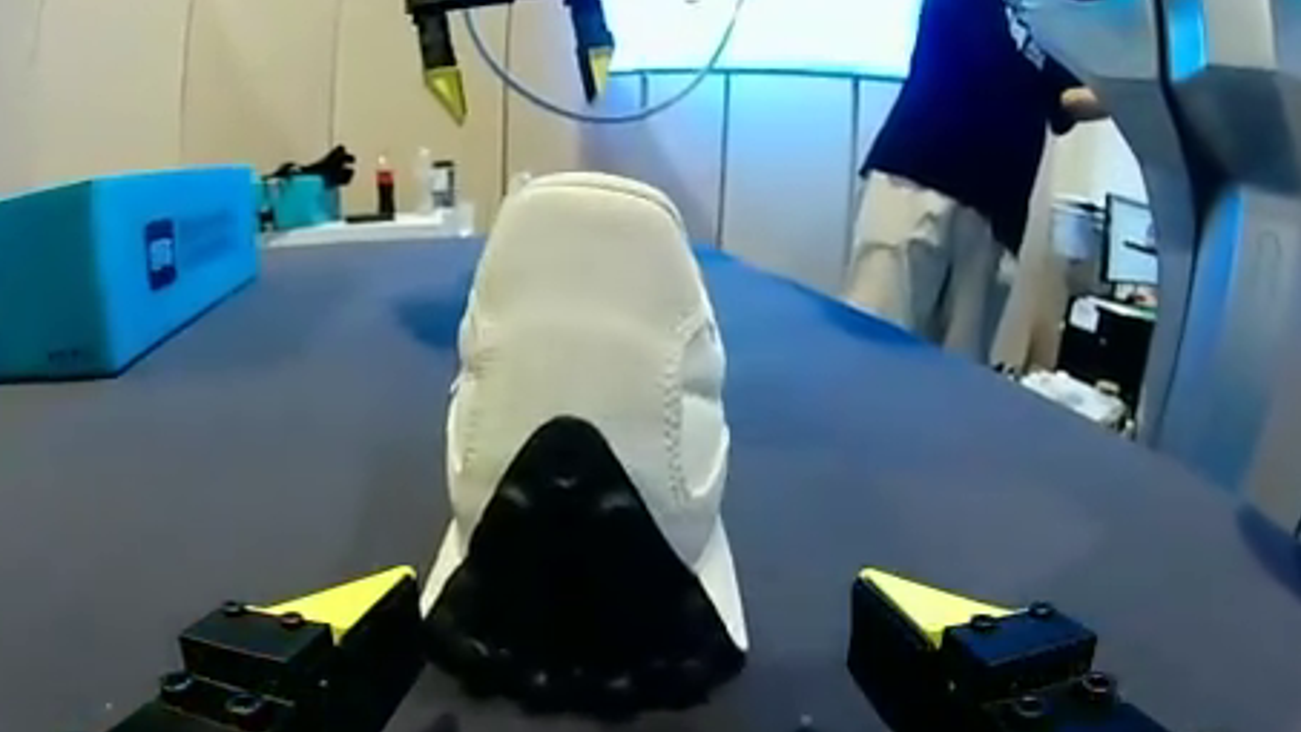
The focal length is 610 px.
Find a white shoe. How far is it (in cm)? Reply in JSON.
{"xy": [578, 592], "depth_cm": 12.3}
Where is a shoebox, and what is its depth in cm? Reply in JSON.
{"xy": [159, 251], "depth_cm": 38.1}
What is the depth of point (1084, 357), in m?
1.994
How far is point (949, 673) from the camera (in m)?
0.065
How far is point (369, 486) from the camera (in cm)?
23.0
